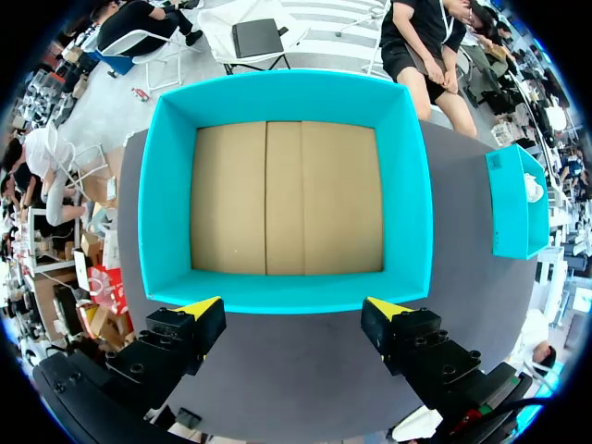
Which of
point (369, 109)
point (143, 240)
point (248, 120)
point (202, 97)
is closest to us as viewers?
point (143, 240)

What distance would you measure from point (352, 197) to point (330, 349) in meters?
0.303

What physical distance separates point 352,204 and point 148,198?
0.323 m

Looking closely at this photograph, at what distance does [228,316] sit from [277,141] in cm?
34.1

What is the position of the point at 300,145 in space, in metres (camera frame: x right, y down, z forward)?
(0.010, -0.144, 0.330)

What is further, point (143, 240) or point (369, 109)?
point (369, 109)

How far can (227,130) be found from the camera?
327 millimetres

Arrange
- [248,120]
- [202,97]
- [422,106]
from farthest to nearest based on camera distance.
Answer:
1. [422,106]
2. [248,120]
3. [202,97]

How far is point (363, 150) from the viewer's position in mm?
332

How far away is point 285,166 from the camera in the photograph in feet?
1.081

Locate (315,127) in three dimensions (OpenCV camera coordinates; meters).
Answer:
(0.040, -0.184, 0.329)

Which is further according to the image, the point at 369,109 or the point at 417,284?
the point at 369,109

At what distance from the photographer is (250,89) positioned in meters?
0.228

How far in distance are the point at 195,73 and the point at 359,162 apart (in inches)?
65.72

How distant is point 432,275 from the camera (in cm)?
34.1

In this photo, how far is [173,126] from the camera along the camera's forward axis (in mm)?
245

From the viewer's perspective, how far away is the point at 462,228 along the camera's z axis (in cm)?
34.2

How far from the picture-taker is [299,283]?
0.285m

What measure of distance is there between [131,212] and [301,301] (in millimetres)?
414

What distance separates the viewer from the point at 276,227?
33.0 cm

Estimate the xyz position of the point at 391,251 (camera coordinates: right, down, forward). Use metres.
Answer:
(0.164, 0.042, 0.301)

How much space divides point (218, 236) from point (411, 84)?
92.6 cm

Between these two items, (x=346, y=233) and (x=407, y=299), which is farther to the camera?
(x=346, y=233)
